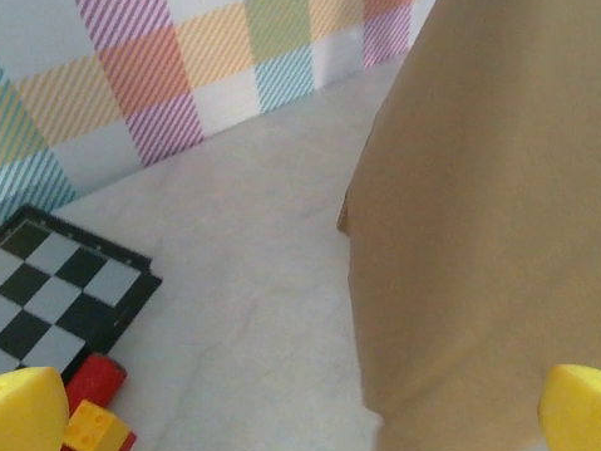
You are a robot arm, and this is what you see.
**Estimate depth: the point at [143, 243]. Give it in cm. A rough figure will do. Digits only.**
55

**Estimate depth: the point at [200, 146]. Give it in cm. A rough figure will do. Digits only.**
65

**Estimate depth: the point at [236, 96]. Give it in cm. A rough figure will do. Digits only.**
64

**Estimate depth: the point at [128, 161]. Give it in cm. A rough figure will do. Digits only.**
62

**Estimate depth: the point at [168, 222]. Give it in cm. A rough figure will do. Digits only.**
57

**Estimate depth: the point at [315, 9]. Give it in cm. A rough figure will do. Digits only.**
62

